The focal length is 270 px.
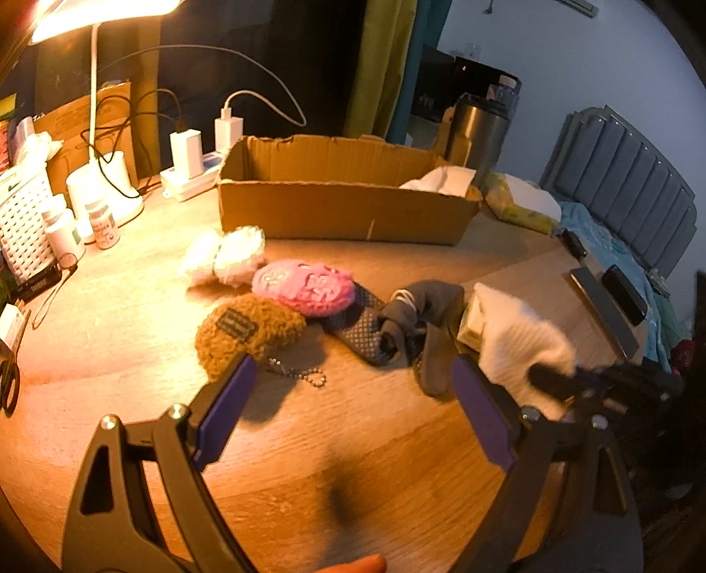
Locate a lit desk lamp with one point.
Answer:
(97, 13)

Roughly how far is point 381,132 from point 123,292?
0.98 metres

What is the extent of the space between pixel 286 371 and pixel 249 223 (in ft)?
0.47

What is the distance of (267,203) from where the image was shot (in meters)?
0.22

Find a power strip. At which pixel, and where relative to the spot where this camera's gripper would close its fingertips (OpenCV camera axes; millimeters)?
[188,189], offset (-203, -155, 149)

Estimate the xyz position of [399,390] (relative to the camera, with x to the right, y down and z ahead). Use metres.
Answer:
(0.033, 0.071, 0.170)

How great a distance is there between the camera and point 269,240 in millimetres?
254

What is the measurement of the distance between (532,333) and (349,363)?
4.95 inches

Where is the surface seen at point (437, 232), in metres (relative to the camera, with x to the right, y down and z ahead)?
(0.093, -0.057, 0.274)

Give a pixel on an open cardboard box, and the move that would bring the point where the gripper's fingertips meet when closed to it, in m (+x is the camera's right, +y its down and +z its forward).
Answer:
[344, 211], offset (-0.005, -0.101, 0.108)

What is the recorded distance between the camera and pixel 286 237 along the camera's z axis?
0.26 meters

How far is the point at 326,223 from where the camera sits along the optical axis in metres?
0.25

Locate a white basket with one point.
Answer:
(22,220)

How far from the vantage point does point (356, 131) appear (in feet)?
2.72

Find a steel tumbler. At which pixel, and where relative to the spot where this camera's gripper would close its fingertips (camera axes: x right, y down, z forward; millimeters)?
(480, 128), offset (187, -260, 178)

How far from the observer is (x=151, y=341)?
0.16 metres

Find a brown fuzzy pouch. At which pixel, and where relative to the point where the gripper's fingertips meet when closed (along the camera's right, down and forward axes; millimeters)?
(247, 331), offset (-61, -7, 20)

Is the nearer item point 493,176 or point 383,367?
point 383,367

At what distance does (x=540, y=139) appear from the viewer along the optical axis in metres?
1.39

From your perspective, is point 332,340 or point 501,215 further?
point 501,215

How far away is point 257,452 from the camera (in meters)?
0.13

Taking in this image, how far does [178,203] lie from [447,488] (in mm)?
393

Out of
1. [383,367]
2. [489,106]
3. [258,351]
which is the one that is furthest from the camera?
[489,106]
